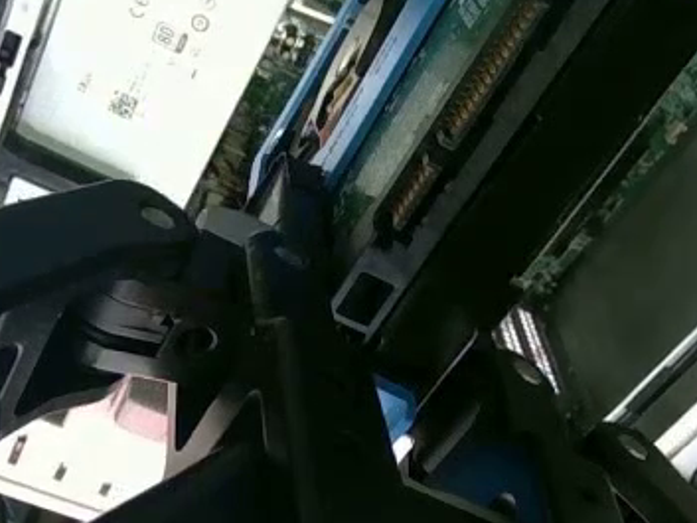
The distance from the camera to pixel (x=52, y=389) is ninety-nine millimetres.
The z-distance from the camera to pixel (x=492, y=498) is one hundred eight millimetres.
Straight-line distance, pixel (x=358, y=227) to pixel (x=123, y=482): five hundred ninety-three millimetres.
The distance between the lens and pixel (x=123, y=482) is six hundred fifty-five millimetres.
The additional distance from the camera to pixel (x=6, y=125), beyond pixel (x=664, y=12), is two hundred six millimetres.
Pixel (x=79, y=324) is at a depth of one hundred two millimetres.
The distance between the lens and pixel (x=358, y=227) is one hundred twenty-nine millimetres.
